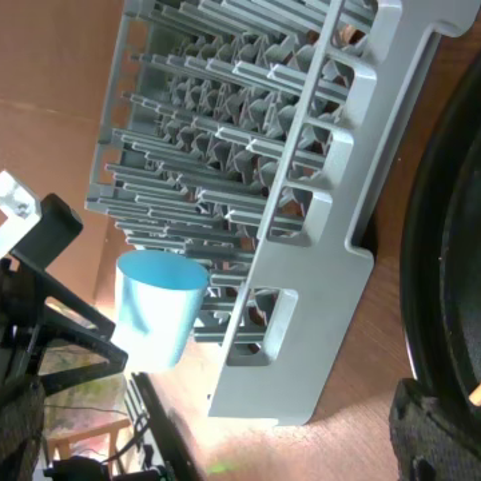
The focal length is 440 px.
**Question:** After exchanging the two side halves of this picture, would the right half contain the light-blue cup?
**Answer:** Yes

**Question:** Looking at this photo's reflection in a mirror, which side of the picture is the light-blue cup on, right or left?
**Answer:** Right

